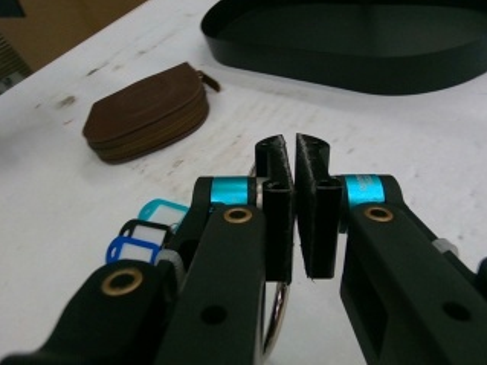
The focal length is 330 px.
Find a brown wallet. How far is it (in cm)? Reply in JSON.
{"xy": [144, 116], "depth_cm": 26.1}
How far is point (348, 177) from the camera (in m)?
0.094
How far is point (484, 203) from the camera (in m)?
0.161
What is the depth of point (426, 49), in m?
0.256
